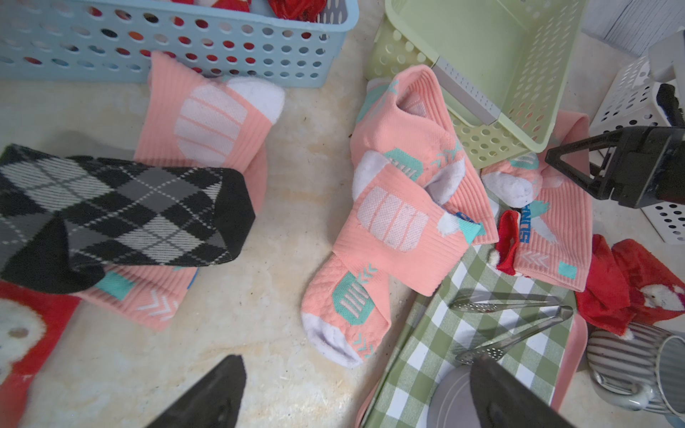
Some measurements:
**Question:** Suppose another picture is butted against this photo's right edge. Is the blue basket at (x=108, y=37) nearer that shared border than the opposite edge?
**Answer:** no

**Question:** Would the part of the blue basket at (x=108, y=37) be in the half of this photo touching the neighbouring image if the neighbour went on the right?
**Answer:** no

